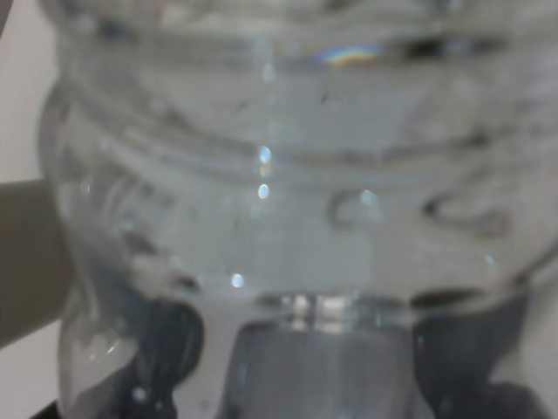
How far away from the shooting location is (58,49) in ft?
0.816

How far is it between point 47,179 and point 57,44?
63mm

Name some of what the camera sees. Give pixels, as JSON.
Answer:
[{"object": "bottle", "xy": [288, 201]}]

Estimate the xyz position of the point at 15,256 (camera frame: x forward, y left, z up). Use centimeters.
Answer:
(21.2, 10.7, -1.8)

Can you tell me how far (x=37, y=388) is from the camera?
0.906ft

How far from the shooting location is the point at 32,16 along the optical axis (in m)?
0.245

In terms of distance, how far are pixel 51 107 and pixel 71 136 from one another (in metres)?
0.017

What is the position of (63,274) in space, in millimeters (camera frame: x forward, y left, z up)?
(226, 94, -27)

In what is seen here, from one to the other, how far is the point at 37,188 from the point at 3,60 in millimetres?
63

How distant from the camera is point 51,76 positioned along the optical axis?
24.6 cm

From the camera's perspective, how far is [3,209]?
0.235m

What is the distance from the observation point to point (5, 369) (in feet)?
0.930

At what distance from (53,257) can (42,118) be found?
0.070 m

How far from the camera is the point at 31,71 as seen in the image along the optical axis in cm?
24.8

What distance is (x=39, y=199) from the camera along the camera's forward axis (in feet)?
0.810
